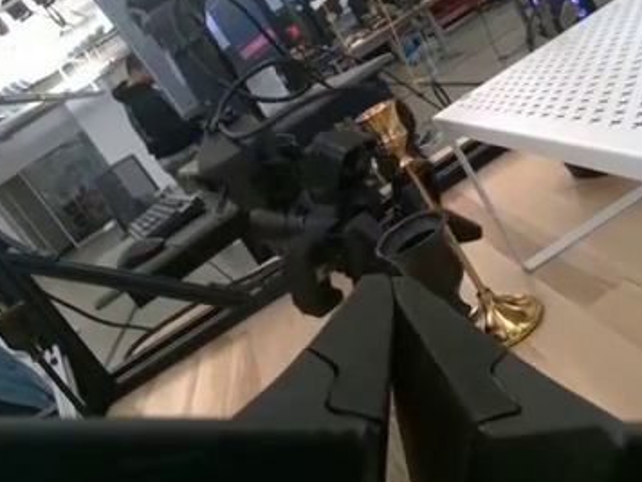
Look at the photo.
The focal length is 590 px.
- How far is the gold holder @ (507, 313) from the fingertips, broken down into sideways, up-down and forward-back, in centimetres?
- Right: 12.0 cm; down: 18.2 cm; forward: 29.4 cm
